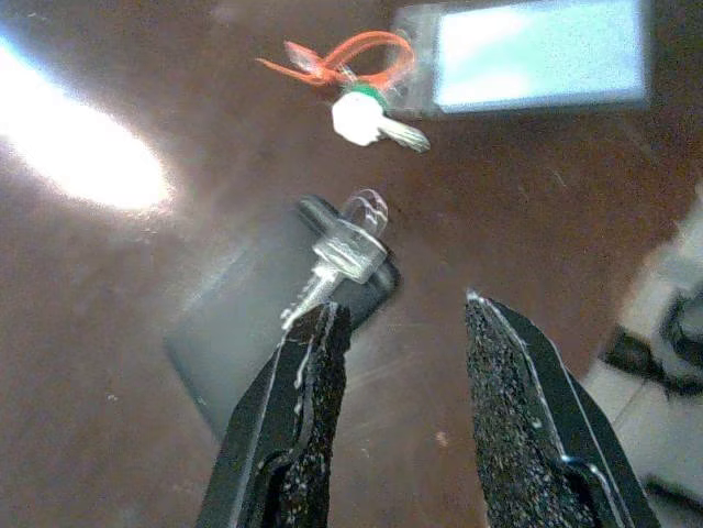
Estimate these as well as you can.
Q: How far is the silver key at [348, 243] from me, looking through this camera in centimetres?
A: approx. 18.8 centimeters
Q: how much deeper in the frame is pixel [385, 99] than pixel [398, 420]
Use centimetres.
A: approx. 4.9 centimeters
Q: Of pixel [288, 414] and pixel [169, 41], which lies nearer to the camera?
A: pixel [288, 414]
